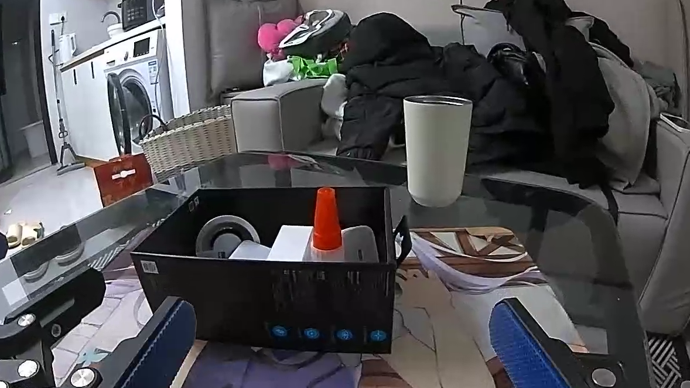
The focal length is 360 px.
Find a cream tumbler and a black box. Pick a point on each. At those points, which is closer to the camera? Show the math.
Cream tumbler: at (435, 119), depth ≈ 38.1 cm
Black box: at (272, 304), depth ≈ 21.0 cm
Depths: 21.0 < 38.1
Closer to the camera: black box
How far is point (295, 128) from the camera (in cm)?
97.7
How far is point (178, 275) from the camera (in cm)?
21.0
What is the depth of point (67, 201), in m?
1.695
